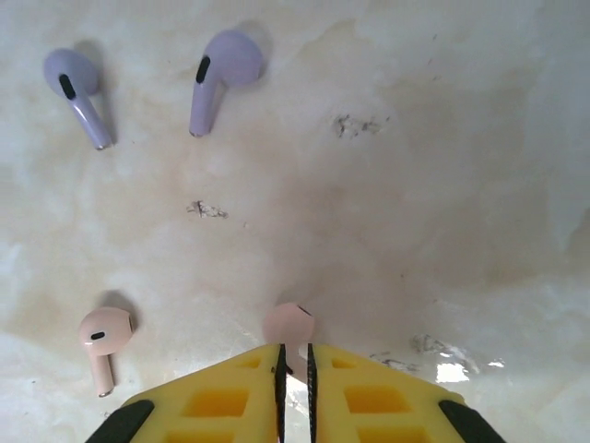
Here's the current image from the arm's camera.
Would you agree or disagree with calling it a mistake to say the pale pink earbud seen at (105, 329) is right of the gripper from the camera's view?
(a) agree (b) disagree
(a) agree
If the lilac earbud seen at (232, 60) tows the pale pink earbud seen at (105, 329) behind it, which way is the pair heading in the image, right or left?
(a) left (b) right
(b) right
If a horizontal line sweeps down the photo from its top edge, which would it touch first, the pale pink earbud seen at (105, 329) or the lilac earbud seen at (232, 60)?
(a) the pale pink earbud (b) the lilac earbud
(b) the lilac earbud
